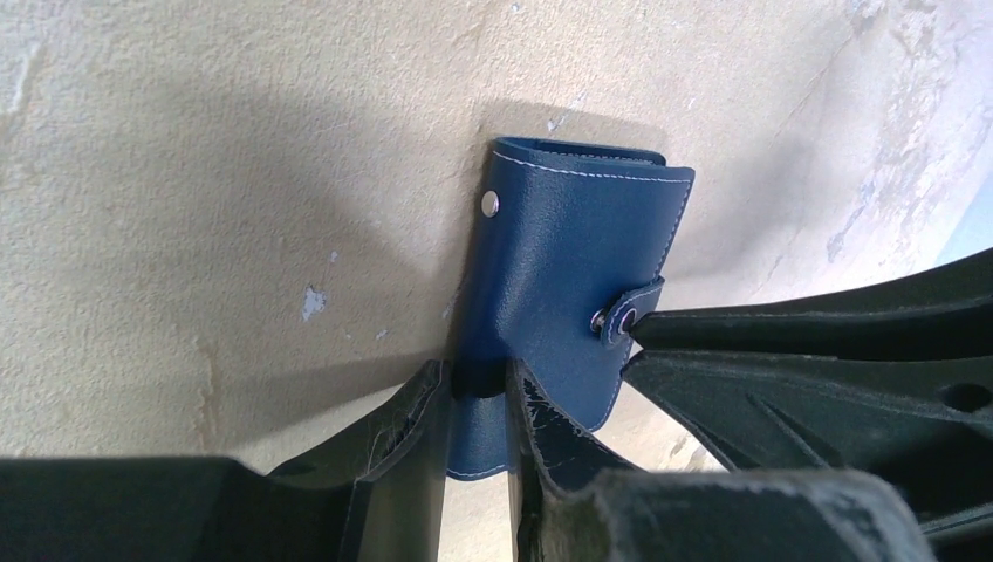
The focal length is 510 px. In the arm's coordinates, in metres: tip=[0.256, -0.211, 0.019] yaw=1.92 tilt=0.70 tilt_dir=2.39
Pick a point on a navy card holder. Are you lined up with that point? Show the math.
Navy card holder: pixel (563, 246)
Going straight down, the gripper lands at: (477, 370)
Gap right in the image ~ 0.025 m
Gap up in the image ~ 0.034 m
Image right, in the arm's axes = (cos(yaw), sin(yaw)) = (cos(1.92), sin(1.92)) = (-0.342, 0.940)
Image up, in the arm's axes = (-sin(yaw), cos(yaw)) = (-0.940, -0.342)
Move = gap right * image right + gap up * image up = 0.025 * (-0.342, 0.940) + 0.034 * (-0.940, -0.342) = (-0.041, 0.012) m
New position = tip + move = (0.256, -0.211) + (-0.041, 0.012) = (0.215, -0.199) m
Length of the move = sqrt((-0.041)**2 + 0.012**2) = 0.043 m
Lined up (within 0.02 m)? 0.043 >= 0.02, so no
